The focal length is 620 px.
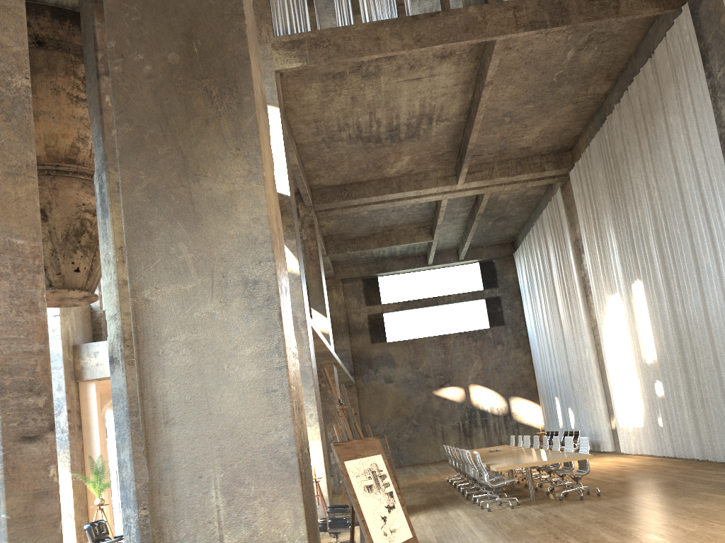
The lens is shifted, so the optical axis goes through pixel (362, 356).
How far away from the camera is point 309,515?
176 inches

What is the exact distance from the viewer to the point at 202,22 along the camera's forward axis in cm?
479

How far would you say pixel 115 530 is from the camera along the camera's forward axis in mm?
45956

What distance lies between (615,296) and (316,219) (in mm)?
9440

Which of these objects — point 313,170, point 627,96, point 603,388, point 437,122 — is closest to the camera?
point 627,96

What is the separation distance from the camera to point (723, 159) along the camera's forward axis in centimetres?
1115

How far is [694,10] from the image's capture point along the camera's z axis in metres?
11.6

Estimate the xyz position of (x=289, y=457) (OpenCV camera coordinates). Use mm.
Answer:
(-512, 716, 4350)

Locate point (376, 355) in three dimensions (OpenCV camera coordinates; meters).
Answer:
(0.63, -0.01, 28.23)

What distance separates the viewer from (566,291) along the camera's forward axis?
2118 centimetres

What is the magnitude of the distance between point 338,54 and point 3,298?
10.1 metres

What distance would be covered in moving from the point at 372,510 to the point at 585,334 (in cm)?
1701

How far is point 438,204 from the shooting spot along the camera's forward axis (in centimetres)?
2146

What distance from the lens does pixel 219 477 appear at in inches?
171

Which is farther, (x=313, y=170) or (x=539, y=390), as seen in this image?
(x=539, y=390)

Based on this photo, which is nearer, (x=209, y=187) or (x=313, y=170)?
(x=209, y=187)

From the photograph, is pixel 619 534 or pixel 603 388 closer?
pixel 619 534

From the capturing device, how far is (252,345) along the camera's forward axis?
4457 millimetres

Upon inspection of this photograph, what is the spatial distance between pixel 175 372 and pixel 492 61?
11.2 meters

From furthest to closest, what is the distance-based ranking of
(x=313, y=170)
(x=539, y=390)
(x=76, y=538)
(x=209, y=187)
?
(x=539, y=390)
(x=313, y=170)
(x=76, y=538)
(x=209, y=187)

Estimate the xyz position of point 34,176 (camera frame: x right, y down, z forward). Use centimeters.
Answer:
(-216, -118, 409)

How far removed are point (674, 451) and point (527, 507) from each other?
617 cm

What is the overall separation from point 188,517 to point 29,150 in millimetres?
2682
